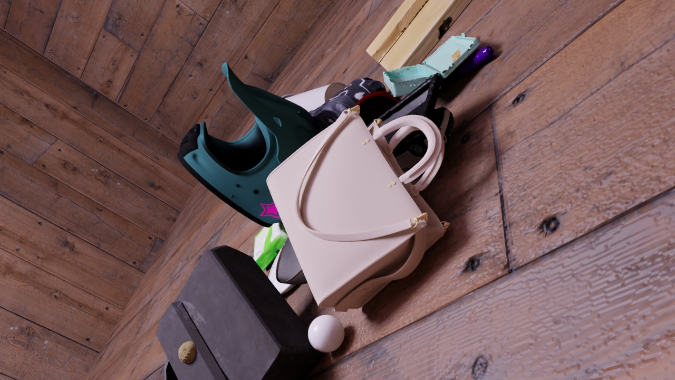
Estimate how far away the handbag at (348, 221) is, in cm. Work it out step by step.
Edges: (357, 106), (357, 309)
True size ~ 22.1 cm
Size in the image = 309 - 106 = 203 px
Focal length ~ 480 px
Distance = focal length * true size / size in the image = 480 * 22.1 / 203 = 52.3 cm
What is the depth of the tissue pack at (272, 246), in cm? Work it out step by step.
Edges: (281, 223), (256, 262)
True size ~ 9.1 cm
Size in the image = sqrt((281 - 256)**2 + (262 - 223)**2) = 46 px
Distance = focal length * true size / size in the image = 480 * 9.1 / 46 = 95.0 cm
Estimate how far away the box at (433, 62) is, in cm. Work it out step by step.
Edges: (388, 87), (479, 40)
True size ~ 15.5 cm
Size in the image = sqrt((479 - 388)**2 + (87 - 40)**2) = 102 px
Distance = focal length * true size / size in the image = 480 * 15.5 / 102 = 72.9 cm
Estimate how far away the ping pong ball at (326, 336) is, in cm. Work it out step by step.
Edges: (326, 314), (326, 352)
True size ~ 4.2 cm
Size in the image = 352 - 314 = 38 px
Distance = focal length * true size / size in the image = 480 * 4.2 / 38 = 53.1 cm
